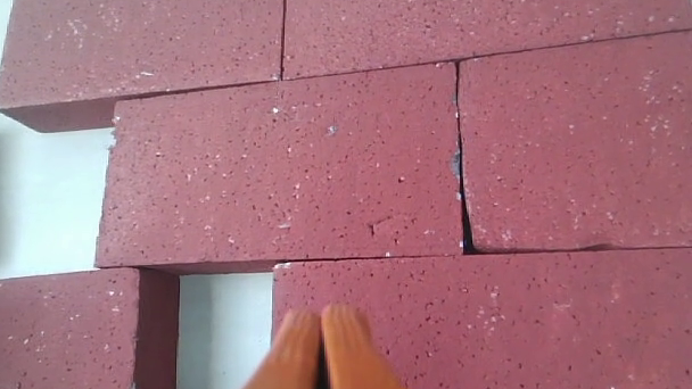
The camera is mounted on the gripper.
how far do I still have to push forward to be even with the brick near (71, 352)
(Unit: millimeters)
around 204 mm

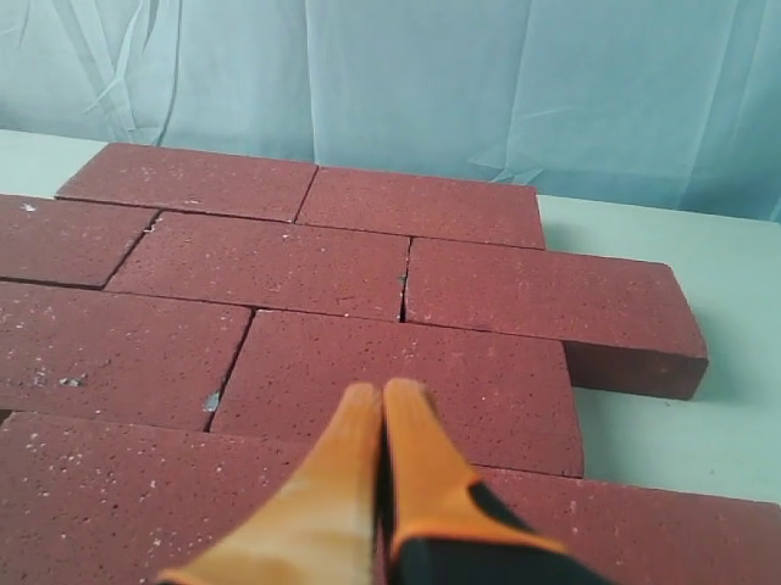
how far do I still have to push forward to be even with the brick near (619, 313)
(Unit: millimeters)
around 343 mm

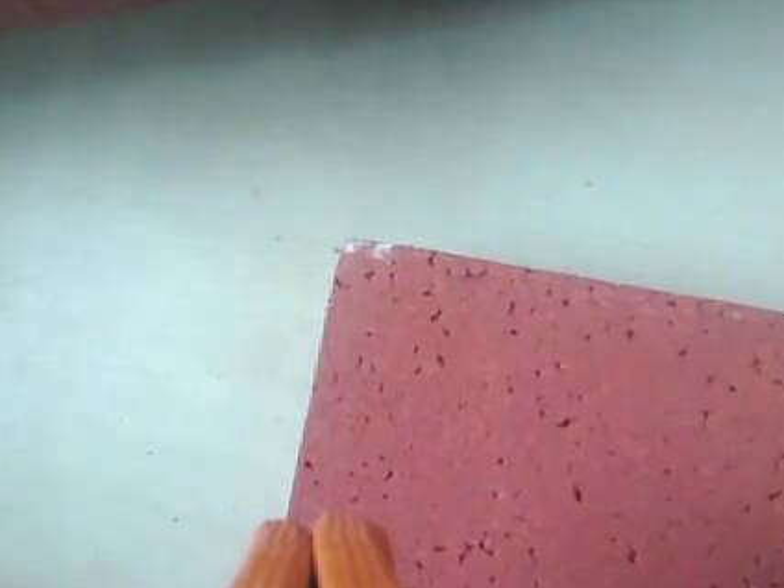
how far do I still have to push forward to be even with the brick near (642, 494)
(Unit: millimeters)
around 52 mm

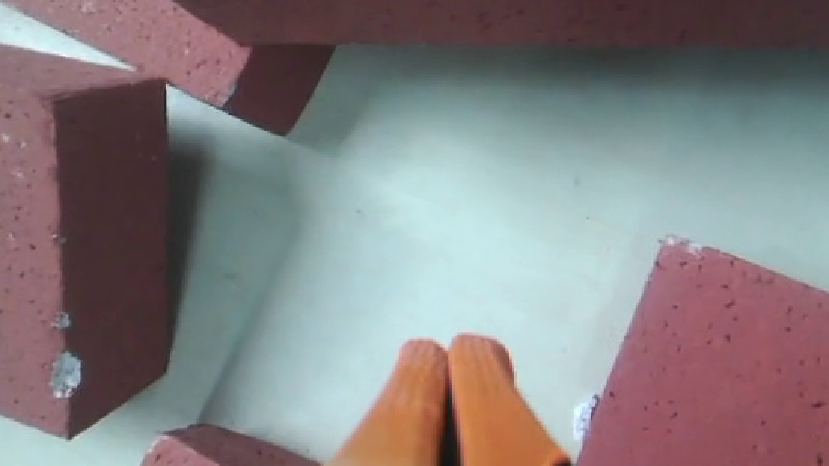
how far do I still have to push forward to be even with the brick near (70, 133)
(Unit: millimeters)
around 120 mm

